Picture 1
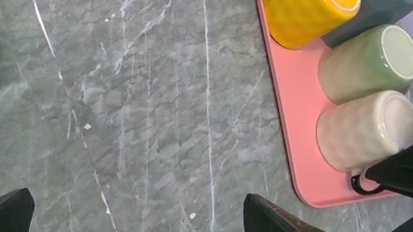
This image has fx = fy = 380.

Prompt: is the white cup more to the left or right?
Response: Right.

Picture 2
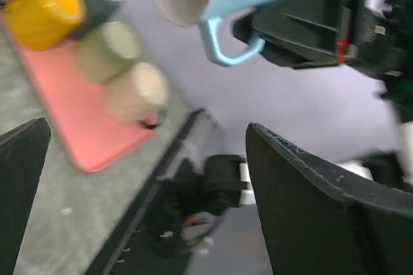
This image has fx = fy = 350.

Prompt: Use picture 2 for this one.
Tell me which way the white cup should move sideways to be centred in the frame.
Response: Right.

